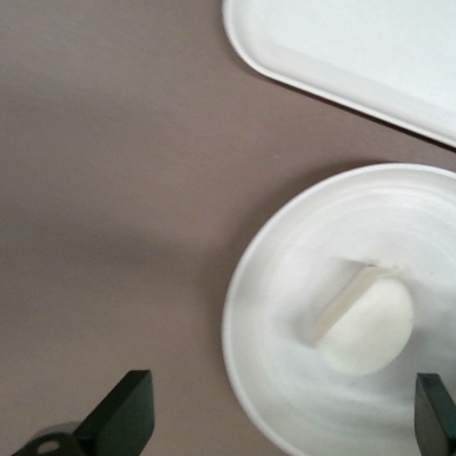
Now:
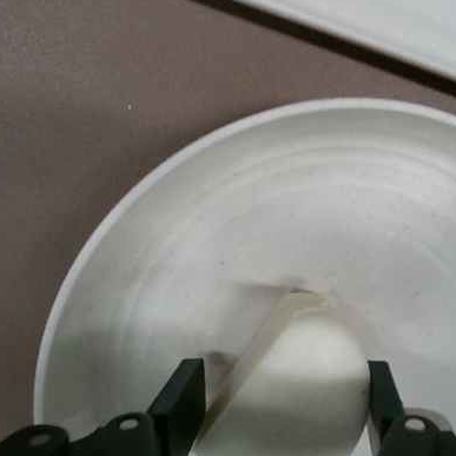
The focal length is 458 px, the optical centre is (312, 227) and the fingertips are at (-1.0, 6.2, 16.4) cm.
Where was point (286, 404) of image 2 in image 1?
[369, 324]
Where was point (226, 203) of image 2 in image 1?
[327, 213]
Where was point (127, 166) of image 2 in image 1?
[274, 189]
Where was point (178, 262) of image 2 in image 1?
[297, 243]
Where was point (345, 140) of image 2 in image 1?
[397, 182]
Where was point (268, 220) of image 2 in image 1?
[349, 224]
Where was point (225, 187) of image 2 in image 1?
[327, 205]
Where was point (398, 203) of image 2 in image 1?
[425, 218]
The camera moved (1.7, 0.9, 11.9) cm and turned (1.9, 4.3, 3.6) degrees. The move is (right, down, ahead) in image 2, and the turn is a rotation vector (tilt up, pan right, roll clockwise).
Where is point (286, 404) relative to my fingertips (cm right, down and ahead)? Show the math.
Match in image 1: (369, 324)
Lens distortion: small
Without the rotation = (369, 324) rotated by (-1.9, -4.3, -3.6) degrees = (341, 337)
Shift in y = 337 - 404 = -67 px
Pixels from centre = 337 - 227 = 110 px
Depth = (focal length * move down - pixels from centre * move ahead) / shift = (458 * 0.9 - 110 * 11.9) / (-67) = (412.2 - 1309) / (-67) = -896.8 / (-67) = 13.4 cm
Right of the camera = (x - centre x) * depth / focal length = (286 - 312) * 13.4 / 458 = -0.8 cm
Down from the camera = (y - centre y) * depth / focal length = (404 - 227) * 13.4 / 458 = 5.2 cm
From the fingertips = (right, down, depth) - fingertips = (-0.8, 5.2, 13.4) - (-1.0, 6.2, 16.4) = (0.2, -1.0, -3.0) cm
Between the fingers? maybe
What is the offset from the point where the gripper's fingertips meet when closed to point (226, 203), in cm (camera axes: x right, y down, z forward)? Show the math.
Match in image 1: (327, 213)
Lens distortion: small
Without the rotation = (327, 213) rotated by (-1.9, -4.3, -3.6) degrees = (292, 228)
Shift in x = 292 - 226 = 66 px
Pixels from centre = 292 - 312 = -20 px
Depth = (focal length * move right - pixels from centre * move ahead) / shift = (458 * 1.7 - (-20) * 11.9) / 66 = (778.6 - (-238)) / 66 = 1016.6 / 66 = 15.4 cm
Right of the camera = (x - centre x) * depth / focal length = (226 - 312) * 15.4 / 458 = -2.9 cm
Down from the camera = (y - centre y) * depth / focal length = (203 - 227) * 15.4 / 458 = -0.8 cm
From the fingertips = (right, down, depth) - fingertips = (-2.9, -0.8, 15.4) - (-1.0, 6.2, 16.4) = (-1.9, -7.0, -1.0) cm
Between the fingers? no
